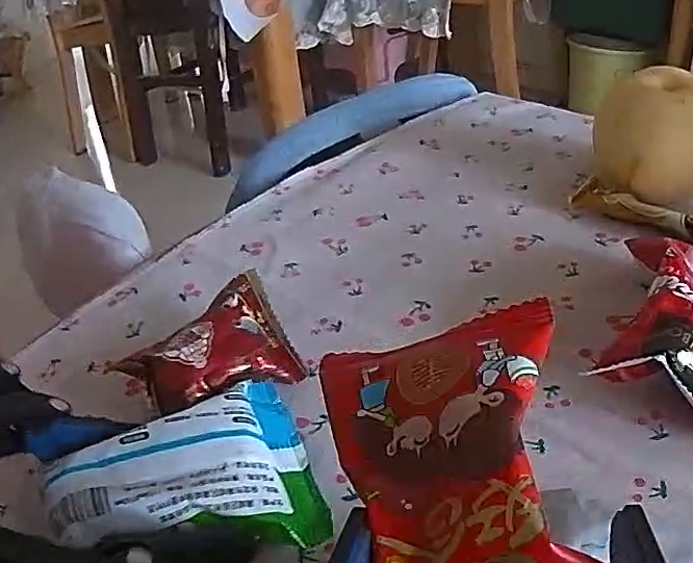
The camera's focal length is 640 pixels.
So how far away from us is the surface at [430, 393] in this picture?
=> The depth of the surface at [430, 393] is 12.5 centimeters.
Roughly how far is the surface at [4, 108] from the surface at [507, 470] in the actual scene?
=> Measured in 3D, the distance from the surface at [4, 108] to the surface at [507, 470] is 349.7 centimeters.
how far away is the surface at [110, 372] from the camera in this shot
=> The surface at [110, 372] sits 28.3 centimeters from the camera.
